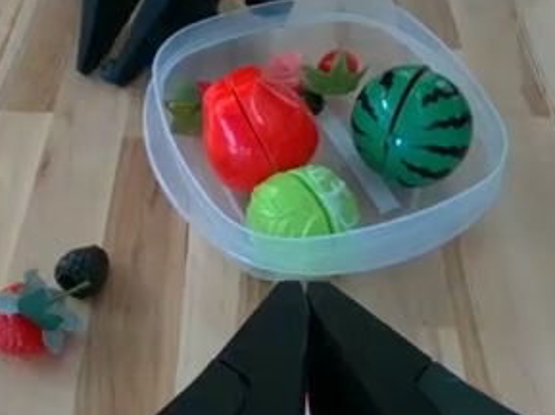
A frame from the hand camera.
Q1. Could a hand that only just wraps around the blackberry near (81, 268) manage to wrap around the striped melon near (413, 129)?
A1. no

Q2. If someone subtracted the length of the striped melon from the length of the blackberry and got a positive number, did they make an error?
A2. yes

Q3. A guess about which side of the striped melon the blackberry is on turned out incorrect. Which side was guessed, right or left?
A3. right

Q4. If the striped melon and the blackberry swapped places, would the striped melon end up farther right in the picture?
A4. no

